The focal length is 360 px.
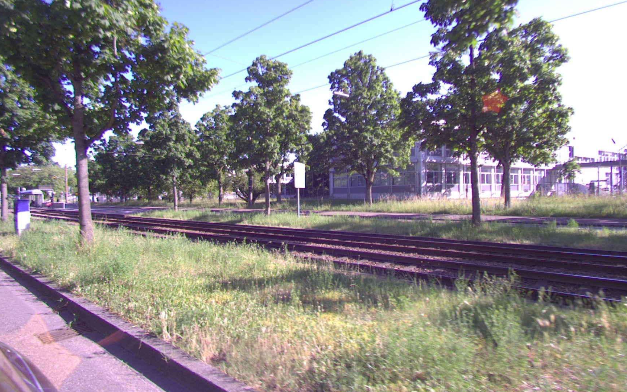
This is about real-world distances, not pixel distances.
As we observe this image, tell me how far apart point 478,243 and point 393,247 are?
286cm

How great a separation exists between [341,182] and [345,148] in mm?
23832

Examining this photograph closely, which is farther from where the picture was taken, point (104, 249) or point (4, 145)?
point (4, 145)

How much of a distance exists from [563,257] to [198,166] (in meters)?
40.2

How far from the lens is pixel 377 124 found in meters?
31.1

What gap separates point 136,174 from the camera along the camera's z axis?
6262 cm

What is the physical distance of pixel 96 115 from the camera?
919cm

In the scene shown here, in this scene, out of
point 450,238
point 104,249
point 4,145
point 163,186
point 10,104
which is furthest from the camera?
point 163,186

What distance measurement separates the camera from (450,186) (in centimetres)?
4308

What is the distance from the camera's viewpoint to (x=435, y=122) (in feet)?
46.1

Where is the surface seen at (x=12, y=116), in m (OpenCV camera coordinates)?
(-13.38, -3.41, 16.25)

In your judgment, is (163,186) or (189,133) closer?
(189,133)

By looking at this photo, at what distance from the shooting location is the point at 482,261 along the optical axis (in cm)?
875

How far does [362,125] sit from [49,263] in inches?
1073

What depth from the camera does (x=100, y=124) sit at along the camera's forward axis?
8.86 m

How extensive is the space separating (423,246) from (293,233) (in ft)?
20.2

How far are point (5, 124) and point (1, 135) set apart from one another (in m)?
0.55

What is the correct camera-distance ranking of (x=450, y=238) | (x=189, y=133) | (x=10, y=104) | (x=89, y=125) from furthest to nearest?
1. (x=189, y=133)
2. (x=10, y=104)
3. (x=450, y=238)
4. (x=89, y=125)

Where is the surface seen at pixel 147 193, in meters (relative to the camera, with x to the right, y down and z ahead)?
(-29.66, -0.51, 65.08)

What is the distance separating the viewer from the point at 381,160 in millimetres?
29659

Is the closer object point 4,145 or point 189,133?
point 4,145

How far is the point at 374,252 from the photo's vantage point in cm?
1047

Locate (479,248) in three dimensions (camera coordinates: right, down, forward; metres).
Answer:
(4.93, 1.53, 10.66)
